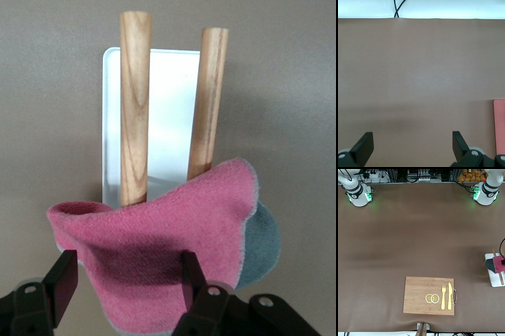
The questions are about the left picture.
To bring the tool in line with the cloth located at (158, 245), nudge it right.
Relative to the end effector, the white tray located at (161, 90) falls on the right.
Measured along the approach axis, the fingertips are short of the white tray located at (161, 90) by 0.105 meters.
